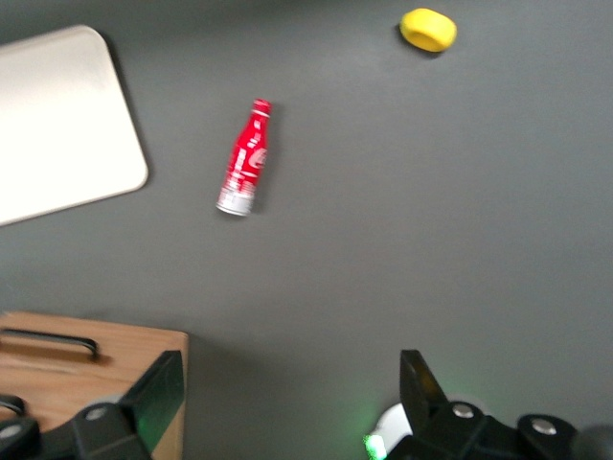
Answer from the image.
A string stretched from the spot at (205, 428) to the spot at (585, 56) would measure 37.4 in.
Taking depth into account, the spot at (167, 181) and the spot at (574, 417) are 35.1 in apart.
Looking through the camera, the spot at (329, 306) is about 26.6 in away.
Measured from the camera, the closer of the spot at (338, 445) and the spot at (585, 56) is the spot at (585, 56).
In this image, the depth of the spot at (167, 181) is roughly 25.0 in.
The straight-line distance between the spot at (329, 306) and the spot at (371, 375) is 6.3 in.
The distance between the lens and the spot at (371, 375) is 27.5 in.
